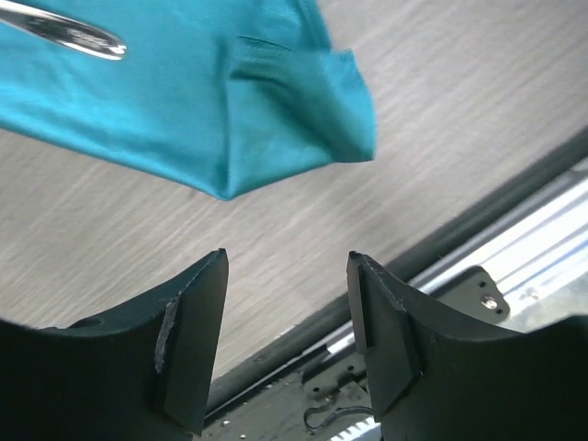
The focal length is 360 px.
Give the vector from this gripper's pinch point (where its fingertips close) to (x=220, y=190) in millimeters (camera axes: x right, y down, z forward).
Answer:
(-50, -39, 103)

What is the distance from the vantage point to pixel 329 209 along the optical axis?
274 mm

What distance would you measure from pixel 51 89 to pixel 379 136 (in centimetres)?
21.1

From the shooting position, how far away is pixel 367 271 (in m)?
0.122

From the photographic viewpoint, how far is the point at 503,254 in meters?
0.310

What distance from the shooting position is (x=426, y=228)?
0.291m

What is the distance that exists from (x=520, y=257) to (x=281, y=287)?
8.29 inches

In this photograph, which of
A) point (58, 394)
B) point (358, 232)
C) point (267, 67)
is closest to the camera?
point (58, 394)

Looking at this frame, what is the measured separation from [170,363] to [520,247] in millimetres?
318

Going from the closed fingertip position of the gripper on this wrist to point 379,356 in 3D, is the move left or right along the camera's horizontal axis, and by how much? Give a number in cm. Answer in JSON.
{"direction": "right", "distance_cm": 2.8}

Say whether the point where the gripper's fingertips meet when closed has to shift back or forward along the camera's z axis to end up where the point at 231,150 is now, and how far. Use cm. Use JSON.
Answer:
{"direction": "forward", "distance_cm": 9.2}

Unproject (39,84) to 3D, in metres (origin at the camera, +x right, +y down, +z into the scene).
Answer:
(-0.153, -0.081, 0.213)

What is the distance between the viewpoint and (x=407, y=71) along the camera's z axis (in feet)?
0.779

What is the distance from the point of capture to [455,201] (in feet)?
0.930

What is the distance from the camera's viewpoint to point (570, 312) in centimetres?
34.5

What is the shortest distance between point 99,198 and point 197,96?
100mm

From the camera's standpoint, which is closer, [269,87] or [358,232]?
[269,87]

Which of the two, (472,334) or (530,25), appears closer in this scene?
(472,334)

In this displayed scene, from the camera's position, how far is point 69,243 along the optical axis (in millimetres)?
259

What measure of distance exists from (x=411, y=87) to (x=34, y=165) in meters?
0.256

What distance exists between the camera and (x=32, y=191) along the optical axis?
0.791 ft

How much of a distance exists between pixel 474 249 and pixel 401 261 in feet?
0.218

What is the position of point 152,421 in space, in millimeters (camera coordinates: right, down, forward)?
(-31, 44, 78)

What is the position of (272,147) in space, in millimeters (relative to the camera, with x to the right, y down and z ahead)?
(-16, -49, 245)

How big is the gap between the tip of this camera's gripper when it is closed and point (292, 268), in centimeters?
14.4

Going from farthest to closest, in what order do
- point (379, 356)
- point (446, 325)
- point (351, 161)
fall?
point (351, 161), point (379, 356), point (446, 325)
